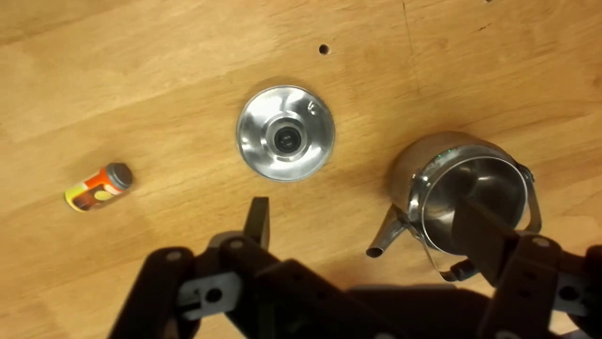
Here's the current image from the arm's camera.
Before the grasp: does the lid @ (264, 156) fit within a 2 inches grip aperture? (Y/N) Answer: N
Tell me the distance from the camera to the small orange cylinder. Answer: 12.4 inches
